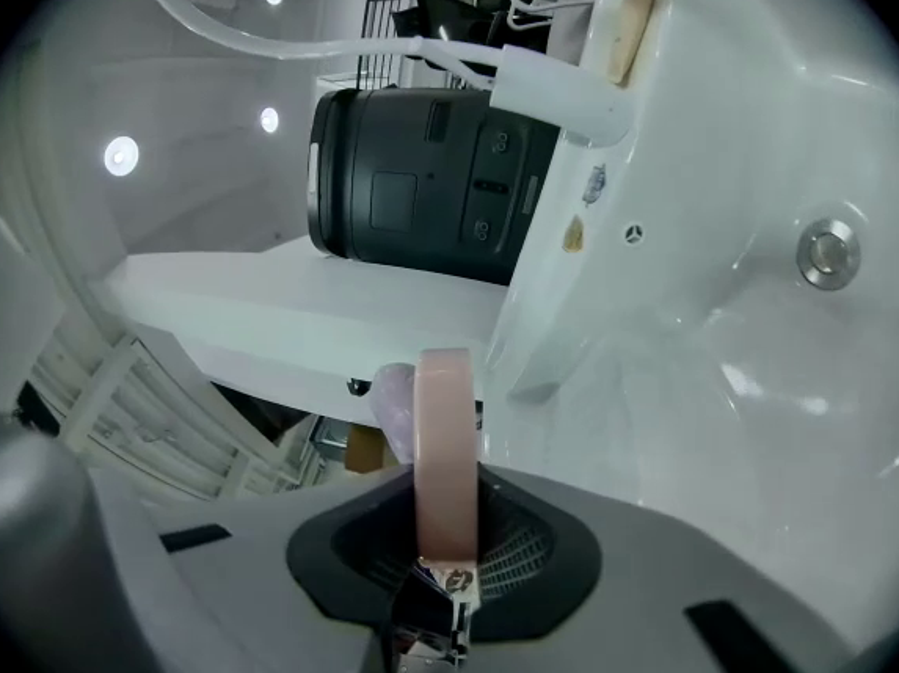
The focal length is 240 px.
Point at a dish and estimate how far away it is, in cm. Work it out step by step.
Pixel: (444, 436)
Edge pixels: (414, 461), (477, 459)
Size in pixels = sqrt((477 - 414)^2 + (461 - 459)^2) = 63 px
True size: about 2.5 cm
Distance = focal length * true size / size in pixels = 240 * 2.5 / 63 = 9.5 cm
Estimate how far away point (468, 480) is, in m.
0.086
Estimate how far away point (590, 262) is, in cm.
20.6
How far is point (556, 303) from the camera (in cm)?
25.2
